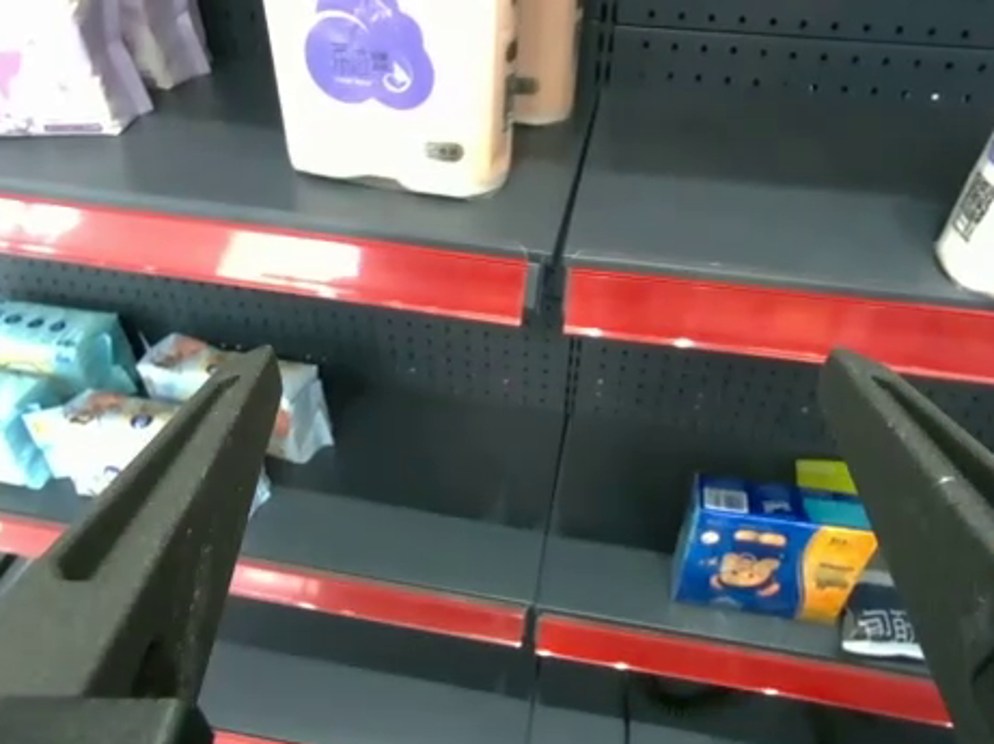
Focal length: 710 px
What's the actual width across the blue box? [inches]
Maybe 6.4 inches.
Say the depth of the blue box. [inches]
About 24.4 inches from the camera.
